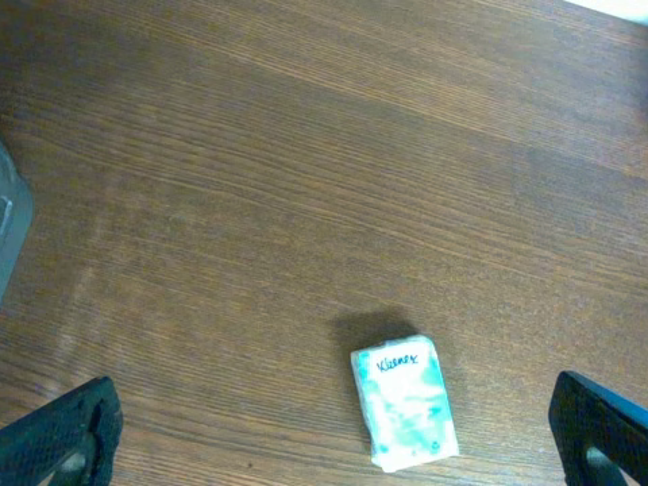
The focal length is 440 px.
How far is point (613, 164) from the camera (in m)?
0.362
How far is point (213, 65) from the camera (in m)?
0.336
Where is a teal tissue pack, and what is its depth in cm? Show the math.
Location: (396, 366)
Opposite edges: (363, 412), (446, 394)
Apparent span = √((446 − 363)² + (412 − 394)²) = 85 px
True span ≈ 5.4 cm
Depth = focal length × true span / apparent span = 440 × 5.4 / 85 = 28.0 cm
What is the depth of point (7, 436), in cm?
6.9
